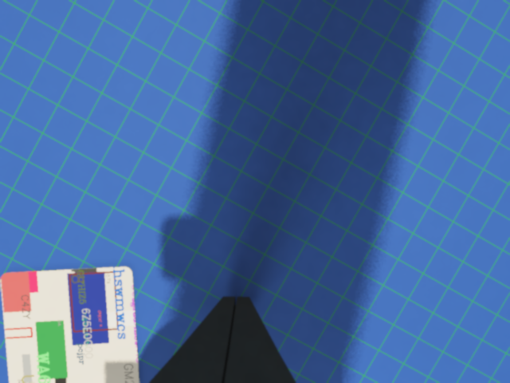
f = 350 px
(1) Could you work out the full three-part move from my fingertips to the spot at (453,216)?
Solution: 9.4 cm right, 3.5 cm up, 1.5 cm forward
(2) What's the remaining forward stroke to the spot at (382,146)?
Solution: about 2.0 cm
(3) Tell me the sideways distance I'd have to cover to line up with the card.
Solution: 7.0 cm left
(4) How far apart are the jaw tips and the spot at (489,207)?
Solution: about 11.8 cm
